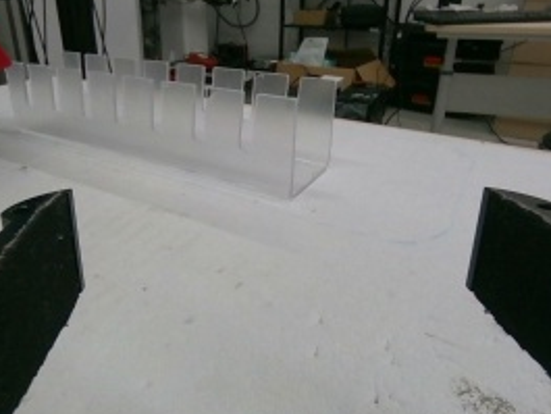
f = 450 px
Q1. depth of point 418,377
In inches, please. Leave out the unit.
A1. 6.8

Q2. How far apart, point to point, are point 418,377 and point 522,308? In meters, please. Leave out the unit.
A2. 0.092

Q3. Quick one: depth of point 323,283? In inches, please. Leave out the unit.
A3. 8.7

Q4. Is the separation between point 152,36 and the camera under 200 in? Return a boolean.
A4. True

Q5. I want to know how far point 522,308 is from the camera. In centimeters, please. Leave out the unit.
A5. 9.2

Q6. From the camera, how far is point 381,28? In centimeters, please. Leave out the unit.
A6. 281.4

